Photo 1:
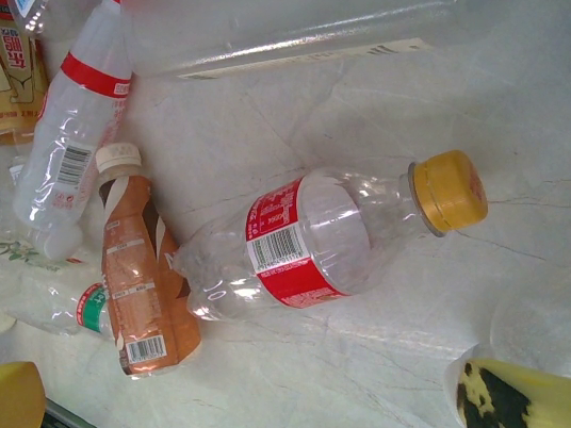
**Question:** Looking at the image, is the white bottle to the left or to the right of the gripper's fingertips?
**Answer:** left

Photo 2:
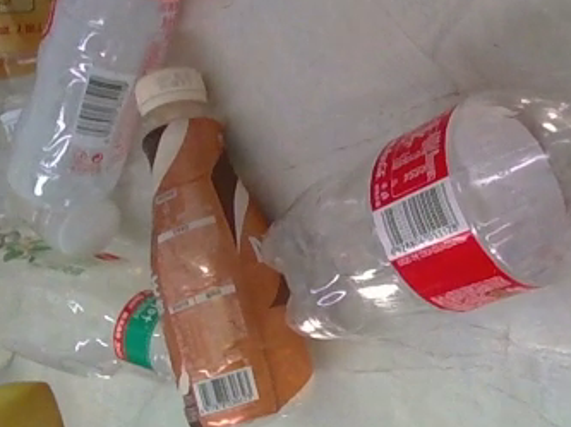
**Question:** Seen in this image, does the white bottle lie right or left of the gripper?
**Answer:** right

